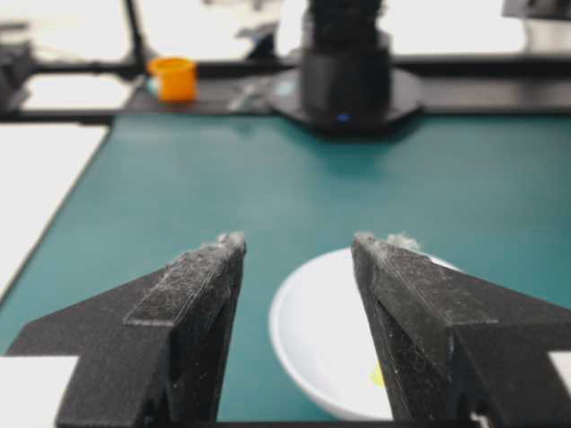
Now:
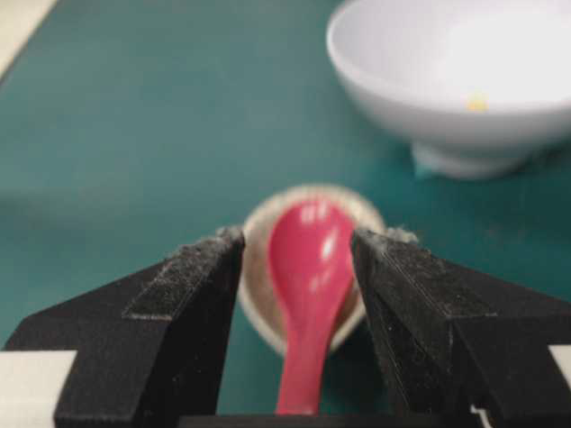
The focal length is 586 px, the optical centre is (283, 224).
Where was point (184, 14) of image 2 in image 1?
[180, 180]
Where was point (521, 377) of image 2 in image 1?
on the gripper
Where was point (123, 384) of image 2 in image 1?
on the gripper
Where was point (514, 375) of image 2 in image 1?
on the gripper
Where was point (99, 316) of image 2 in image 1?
on the gripper
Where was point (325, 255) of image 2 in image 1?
out of view
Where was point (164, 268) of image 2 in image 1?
on the gripper
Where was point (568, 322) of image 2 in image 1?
on the gripper
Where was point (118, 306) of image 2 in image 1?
on the gripper
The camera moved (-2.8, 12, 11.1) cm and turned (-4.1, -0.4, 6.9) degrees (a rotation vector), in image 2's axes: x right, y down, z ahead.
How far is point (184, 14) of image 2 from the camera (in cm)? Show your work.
Same point in image 1: (180, 180)
Lens distortion: small
With the camera's turn undone = (180, 180) rotated by (4.1, 0.4, -6.9) degrees = (176, 150)
Shift in y = 150 - 14 = 136 px
Pixels from centre = 150 - 224 = -74 px
Depth = (focal length × move down - pixels from centre × move ahead) / shift = (586 × 12 - (-74) × 11.1) / 136 = (7032 - (-821.4)) / 136 = 7853.4 / 136 = 57.7 cm
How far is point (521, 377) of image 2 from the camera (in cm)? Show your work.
Same point in image 1: it moves with the camera, so can't triangulate
Depth ≈ 7.8 cm
